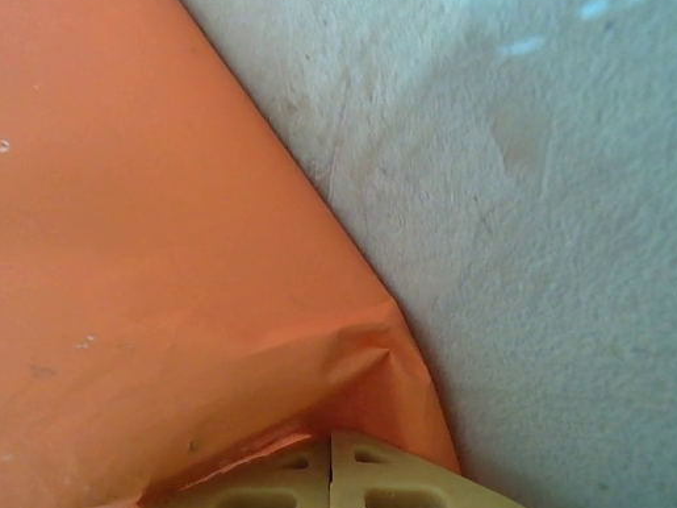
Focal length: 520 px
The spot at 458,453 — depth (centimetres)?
8.6 centimetres.
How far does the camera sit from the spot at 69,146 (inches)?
3.3 inches.
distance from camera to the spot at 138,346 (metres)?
0.069 metres.
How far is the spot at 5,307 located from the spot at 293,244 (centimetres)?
4.2 centimetres.
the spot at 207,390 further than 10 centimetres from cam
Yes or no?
No.
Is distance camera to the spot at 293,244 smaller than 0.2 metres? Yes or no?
Yes.
